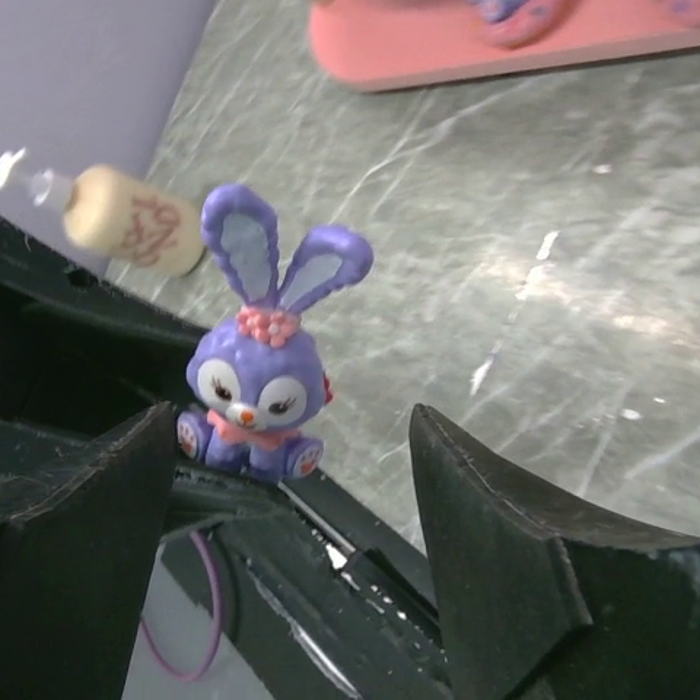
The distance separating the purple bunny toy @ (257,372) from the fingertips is 1.8 centimeters.
